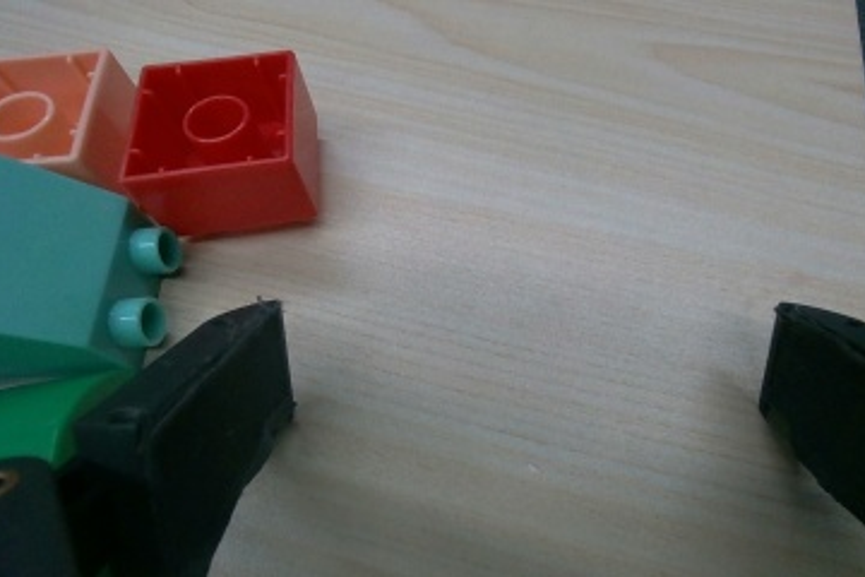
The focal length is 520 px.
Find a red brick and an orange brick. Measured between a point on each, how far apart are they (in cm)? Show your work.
Red brick: at (227, 138), depth ≈ 10.0 cm
Orange brick: at (44, 114), depth ≈ 10.6 cm
Offset across the image ≈ 4.1 cm
Depth offset = 10.6 - 10.0 = 0.6 cm
Straight-line distance = √(offset across the image² + depth offset²) = √(4.1² + 0.6²) = 4.1 cm
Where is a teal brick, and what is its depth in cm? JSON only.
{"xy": [44, 272], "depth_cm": 8.8}
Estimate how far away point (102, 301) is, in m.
0.09
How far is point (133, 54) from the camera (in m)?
0.15
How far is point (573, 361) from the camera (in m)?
0.10
